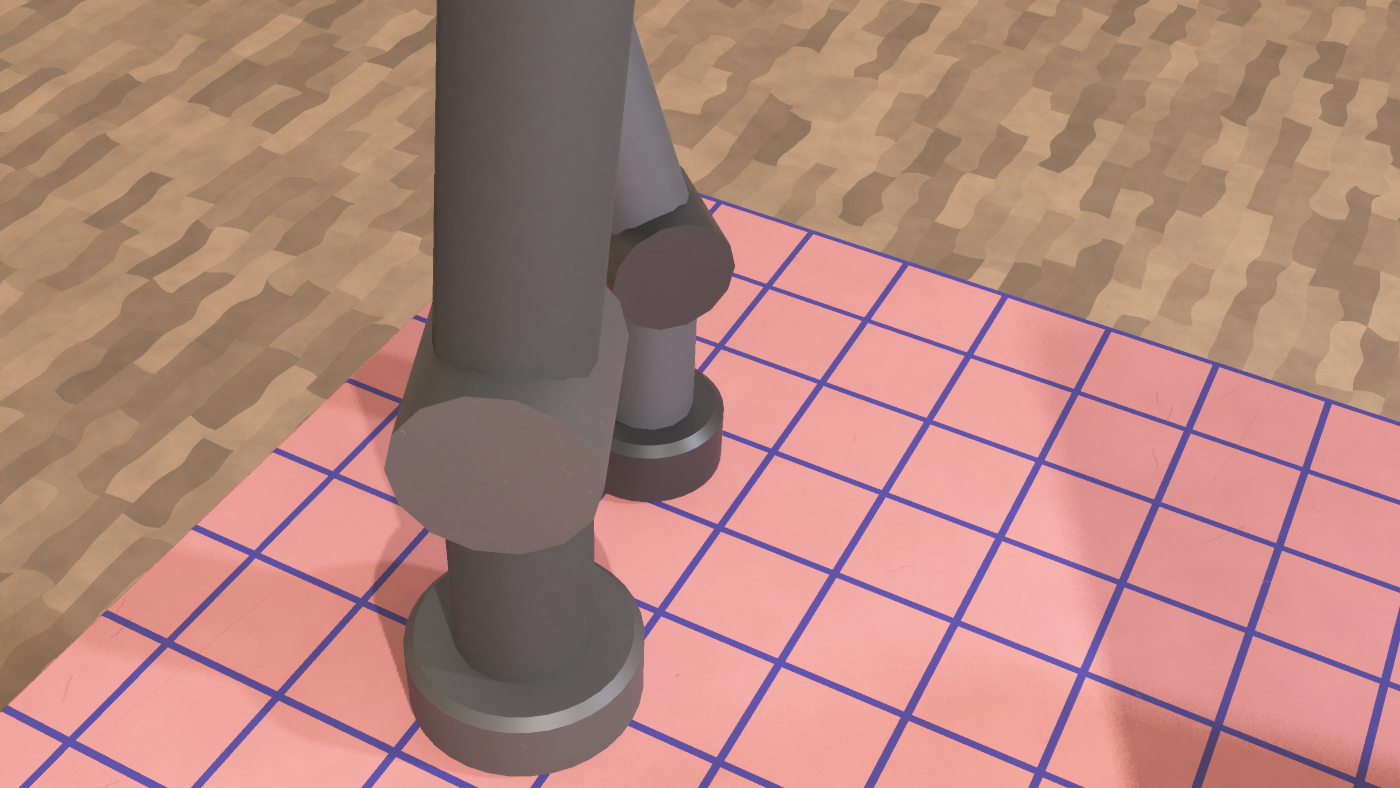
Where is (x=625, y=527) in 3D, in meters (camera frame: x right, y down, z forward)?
(-0.033, 0.059, 0.728)

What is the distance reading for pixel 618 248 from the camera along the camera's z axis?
2.135 ft

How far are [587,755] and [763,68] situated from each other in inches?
73.50

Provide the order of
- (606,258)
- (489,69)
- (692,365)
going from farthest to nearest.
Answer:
(692,365) > (606,258) > (489,69)

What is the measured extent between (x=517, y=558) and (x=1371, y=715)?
1.163 ft

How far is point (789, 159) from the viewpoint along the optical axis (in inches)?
87.22

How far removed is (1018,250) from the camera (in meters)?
2.081

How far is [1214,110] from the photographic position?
2349mm

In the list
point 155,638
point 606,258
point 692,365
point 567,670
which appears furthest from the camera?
point 692,365

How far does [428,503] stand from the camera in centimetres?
54.0

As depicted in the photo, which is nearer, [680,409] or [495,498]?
[495,498]

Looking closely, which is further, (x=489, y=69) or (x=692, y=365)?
(x=692, y=365)

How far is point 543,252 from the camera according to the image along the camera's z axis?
0.485m

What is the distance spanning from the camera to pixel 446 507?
1.775 ft

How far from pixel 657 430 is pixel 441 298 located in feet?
0.741

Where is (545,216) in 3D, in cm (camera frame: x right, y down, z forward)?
(-4.5, -5.1, 47.6)

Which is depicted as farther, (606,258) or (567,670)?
(567,670)

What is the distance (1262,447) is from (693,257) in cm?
30.7

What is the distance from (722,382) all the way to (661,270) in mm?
156

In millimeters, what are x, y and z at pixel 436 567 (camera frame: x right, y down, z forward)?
(-113, 74, 707)

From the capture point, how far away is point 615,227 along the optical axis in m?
0.652

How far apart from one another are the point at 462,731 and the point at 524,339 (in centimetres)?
18.1

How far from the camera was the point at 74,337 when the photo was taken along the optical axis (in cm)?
188.9
